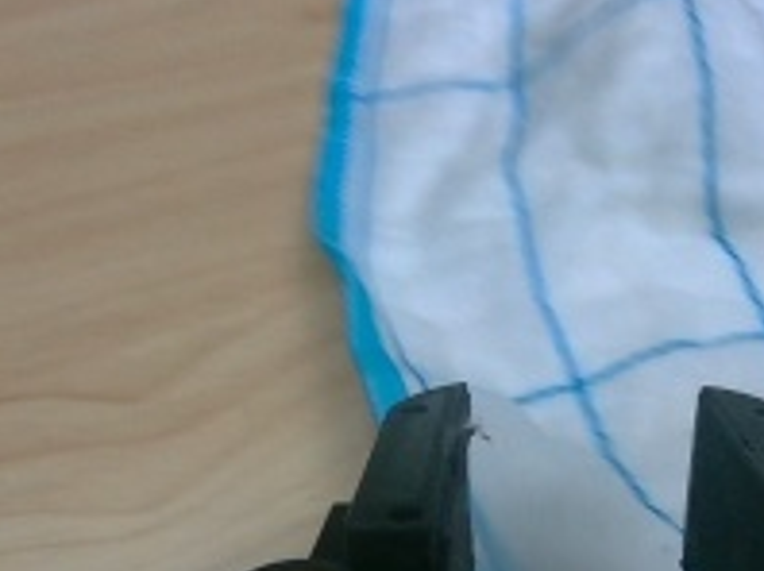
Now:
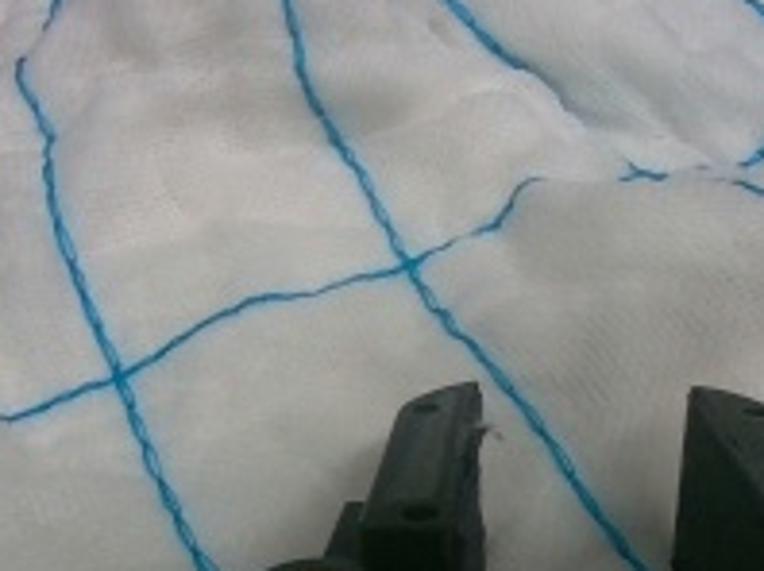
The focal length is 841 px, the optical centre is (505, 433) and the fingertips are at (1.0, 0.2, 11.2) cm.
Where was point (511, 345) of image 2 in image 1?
out of view
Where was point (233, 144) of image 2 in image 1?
[650, 230]
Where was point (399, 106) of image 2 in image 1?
out of view
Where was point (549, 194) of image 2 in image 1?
out of view
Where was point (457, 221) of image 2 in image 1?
out of view
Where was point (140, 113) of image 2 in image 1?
[593, 201]
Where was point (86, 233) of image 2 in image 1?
[556, 282]
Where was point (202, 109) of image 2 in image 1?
[630, 203]
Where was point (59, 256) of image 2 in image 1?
[533, 296]
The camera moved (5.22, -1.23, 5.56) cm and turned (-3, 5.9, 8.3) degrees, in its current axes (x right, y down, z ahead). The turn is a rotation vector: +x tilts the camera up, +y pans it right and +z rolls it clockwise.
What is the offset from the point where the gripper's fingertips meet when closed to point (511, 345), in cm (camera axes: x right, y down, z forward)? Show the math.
Match in image 1: out of view, so can't triangulate
Estimated depth ≈ 12.7 cm
Right of the camera = (x − centre x) × depth / focal length = (511 − 505) × 12.7 / 841 = 0.1 cm
Down from the camera = (y − centre y) × depth / focal length = (345 − 433) × 12.7 / 841 = -1.3 cm
Offset = (right, down, depth) − fingertips = (0.1, -1.3, 12.7) − (1.0, 0.2, 11.2) = (-0.9, -1.5, 1.5) cm
Between the fingers? no
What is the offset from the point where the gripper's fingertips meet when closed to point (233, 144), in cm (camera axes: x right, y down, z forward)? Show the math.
Match in image 1: (650, 230)
Lens distortion: small
Corrected for the turn = (650, 230) rotated by (3, -5.9, -8.3) degrees = (530, 173)
Parallax in x = 530 − 233 = 297 px
Pixels from centre = 530 − 505 = 25 px
Depth = (focal length × move right − pixels from centre × move ahead) / parallax = (841 × 5.22 − 25 × 5.56) / 297 = (4390.02 − 139) / 297 = 4251.02 / 297 = 14.3 cm
Right of the camera = (x − centre x) × depth / focal length = (233 − 505) × 14.3 / 841 = -4.6 cm
Down from the camera = (y − centre y) × depth / focal length = (144 − 433) × 14.3 / 841 = -4.9 cm
Offset = (right, down, depth) − fingertips = (-4.6, -4.9, 14.3) − (1.0, 0.2, 11.2) = (-5.6, -5.1, 3.1) cm
Between the fingers? no
